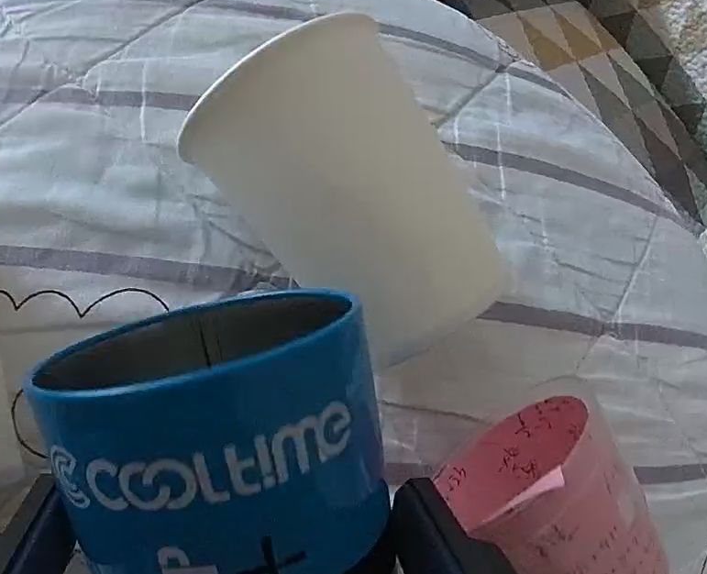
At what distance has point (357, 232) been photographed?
0.466ft

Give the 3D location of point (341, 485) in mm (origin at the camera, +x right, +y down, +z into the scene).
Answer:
(-1, 31, 85)

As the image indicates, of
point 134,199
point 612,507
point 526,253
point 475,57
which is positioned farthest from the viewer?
point 475,57

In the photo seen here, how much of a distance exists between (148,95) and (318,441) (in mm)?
165

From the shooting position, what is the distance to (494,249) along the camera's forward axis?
6.25 inches

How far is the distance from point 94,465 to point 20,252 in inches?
4.70

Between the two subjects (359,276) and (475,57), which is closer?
(359,276)

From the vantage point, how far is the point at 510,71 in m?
0.259

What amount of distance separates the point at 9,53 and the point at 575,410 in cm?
24.2

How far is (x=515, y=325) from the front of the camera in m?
0.206

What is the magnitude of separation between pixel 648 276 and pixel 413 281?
15.7 centimetres

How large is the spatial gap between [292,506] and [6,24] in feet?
0.758

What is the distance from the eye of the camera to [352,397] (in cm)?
8.7

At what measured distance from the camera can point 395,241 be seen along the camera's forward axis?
14.3 centimetres

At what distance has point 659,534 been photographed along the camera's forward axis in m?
0.196

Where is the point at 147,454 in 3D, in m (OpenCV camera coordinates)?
(-0.028, 0.023, 0.071)

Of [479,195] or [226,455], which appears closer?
[226,455]

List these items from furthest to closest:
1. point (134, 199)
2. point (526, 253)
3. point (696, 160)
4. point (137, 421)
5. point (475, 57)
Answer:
1. point (696, 160)
2. point (475, 57)
3. point (526, 253)
4. point (134, 199)
5. point (137, 421)

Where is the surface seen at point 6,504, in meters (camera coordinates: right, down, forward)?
(-0.100, 0.064, 0.135)

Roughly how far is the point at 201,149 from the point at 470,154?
0.406ft

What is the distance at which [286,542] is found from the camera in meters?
0.078

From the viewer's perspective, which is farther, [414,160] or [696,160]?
[696,160]

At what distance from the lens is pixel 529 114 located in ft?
0.823
